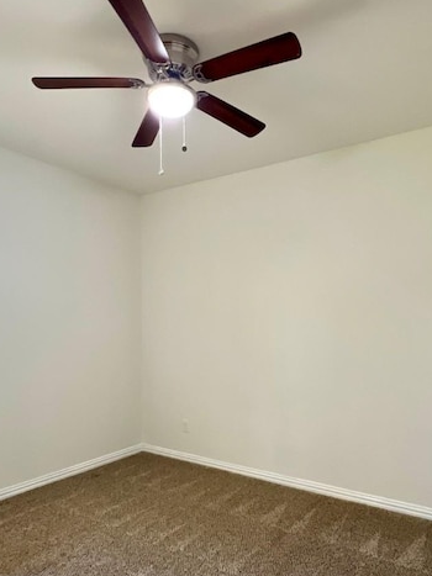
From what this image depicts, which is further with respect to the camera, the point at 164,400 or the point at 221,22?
the point at 164,400

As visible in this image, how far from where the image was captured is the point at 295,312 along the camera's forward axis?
3.49 meters

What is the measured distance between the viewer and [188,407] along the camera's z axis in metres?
4.02

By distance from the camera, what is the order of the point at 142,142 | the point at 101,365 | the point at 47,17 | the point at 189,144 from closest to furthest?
the point at 47,17
the point at 142,142
the point at 189,144
the point at 101,365

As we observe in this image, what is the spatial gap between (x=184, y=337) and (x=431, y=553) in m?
2.62

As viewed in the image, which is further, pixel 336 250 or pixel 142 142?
pixel 336 250

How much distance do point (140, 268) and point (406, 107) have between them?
272cm

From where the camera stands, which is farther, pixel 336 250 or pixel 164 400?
pixel 164 400

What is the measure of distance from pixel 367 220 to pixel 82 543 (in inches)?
116

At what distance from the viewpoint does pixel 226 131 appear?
3030 millimetres

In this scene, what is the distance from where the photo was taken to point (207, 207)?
406 cm

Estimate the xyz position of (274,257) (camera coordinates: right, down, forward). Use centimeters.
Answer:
(49, -22, 364)

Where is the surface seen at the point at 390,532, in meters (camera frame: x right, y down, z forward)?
(1.14, 1.60, 2.57)

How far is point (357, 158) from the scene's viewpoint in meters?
3.32

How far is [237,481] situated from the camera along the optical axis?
3454 millimetres

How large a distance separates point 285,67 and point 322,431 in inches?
97.1

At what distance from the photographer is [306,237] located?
3495 millimetres

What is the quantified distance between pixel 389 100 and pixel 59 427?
3423mm

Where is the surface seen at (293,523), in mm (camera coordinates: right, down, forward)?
(526, 1617, 2705)

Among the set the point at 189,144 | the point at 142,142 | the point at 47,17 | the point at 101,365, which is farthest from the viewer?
the point at 101,365

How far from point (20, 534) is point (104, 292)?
7.13 ft

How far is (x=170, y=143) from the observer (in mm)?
3278

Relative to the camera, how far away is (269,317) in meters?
3.61
